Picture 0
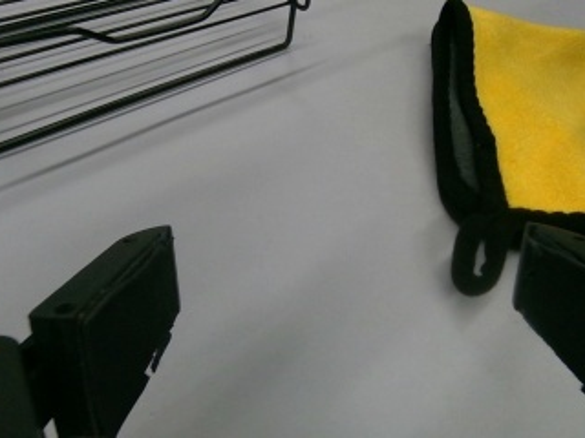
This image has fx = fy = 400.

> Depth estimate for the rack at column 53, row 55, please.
The camera is 25.0 centimetres from the rack at column 53, row 55.
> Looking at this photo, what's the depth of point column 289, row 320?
I'd say 16.1 centimetres.
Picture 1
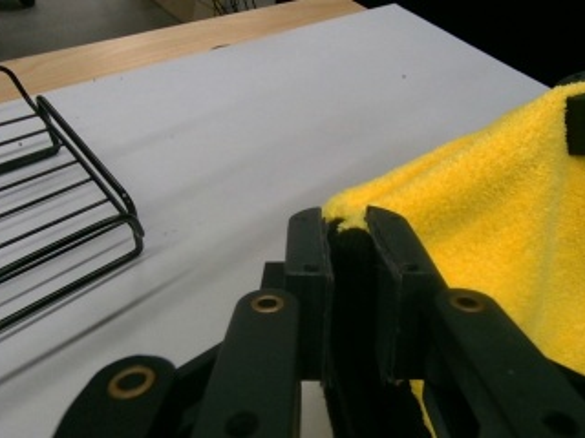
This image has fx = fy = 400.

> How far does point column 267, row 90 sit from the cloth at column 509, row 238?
approx 27.5 centimetres
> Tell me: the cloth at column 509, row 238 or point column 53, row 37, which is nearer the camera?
The closer one is the cloth at column 509, row 238.
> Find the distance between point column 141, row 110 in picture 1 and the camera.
31.5 centimetres or so.
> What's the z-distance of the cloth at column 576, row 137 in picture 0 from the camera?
That's 22.3 centimetres.
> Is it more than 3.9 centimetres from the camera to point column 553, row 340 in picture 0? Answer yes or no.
yes
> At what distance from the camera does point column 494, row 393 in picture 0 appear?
It's roughly 14.9 centimetres from the lens.
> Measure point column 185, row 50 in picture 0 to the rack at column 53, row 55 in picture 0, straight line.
They're about 8.0 centimetres apart.
